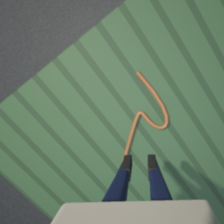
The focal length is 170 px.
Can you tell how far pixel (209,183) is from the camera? 0.241 m
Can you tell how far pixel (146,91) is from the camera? 0.237 m
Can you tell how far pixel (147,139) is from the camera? 0.248 m
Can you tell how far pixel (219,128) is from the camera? 0.225 m
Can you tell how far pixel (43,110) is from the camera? 0.269 m
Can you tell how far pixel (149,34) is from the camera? 0.224 m
